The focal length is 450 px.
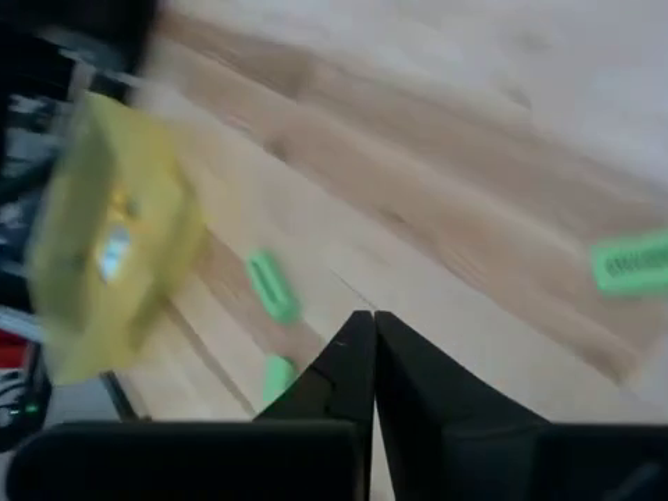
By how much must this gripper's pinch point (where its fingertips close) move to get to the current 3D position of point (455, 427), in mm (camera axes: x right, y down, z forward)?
(6, 3, -52)

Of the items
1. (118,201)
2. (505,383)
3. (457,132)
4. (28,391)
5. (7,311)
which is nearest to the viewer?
(505,383)

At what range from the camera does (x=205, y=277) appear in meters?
0.403

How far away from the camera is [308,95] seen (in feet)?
1.067

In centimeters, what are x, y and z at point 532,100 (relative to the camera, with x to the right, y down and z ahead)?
(9.6, -7.3, 22.0)

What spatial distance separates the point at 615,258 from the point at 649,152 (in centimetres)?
4.6

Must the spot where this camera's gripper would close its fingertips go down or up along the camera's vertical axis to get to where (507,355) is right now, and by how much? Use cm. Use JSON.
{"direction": "down", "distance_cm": 3.3}

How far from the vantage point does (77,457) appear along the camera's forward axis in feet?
0.115

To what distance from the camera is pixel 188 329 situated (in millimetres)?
416

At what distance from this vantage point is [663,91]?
0.185m

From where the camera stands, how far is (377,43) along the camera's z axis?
28.5 centimetres

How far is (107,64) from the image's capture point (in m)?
0.501

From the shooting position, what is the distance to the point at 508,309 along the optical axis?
223 mm

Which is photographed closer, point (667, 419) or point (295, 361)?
point (667, 419)

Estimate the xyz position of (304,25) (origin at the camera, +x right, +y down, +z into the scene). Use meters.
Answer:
(-0.022, -0.165, 0.332)

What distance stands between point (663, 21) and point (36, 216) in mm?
600

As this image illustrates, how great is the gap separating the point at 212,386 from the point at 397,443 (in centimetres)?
33.9

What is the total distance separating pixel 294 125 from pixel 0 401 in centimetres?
64.5

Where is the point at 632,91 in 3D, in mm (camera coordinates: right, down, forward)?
(127, -68, 192)

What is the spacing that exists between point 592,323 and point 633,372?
0.080ft

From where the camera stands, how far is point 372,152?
0.284m

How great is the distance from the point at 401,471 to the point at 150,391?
0.441m

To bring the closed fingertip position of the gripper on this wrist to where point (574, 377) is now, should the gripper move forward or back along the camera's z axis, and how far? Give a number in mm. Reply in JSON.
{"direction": "forward", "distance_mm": 93}

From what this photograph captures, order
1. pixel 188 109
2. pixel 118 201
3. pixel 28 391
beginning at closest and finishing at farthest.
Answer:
pixel 188 109 < pixel 118 201 < pixel 28 391

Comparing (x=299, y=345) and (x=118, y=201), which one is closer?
(x=299, y=345)

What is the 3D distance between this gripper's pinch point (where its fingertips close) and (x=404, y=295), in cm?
15.7

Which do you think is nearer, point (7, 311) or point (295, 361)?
point (295, 361)
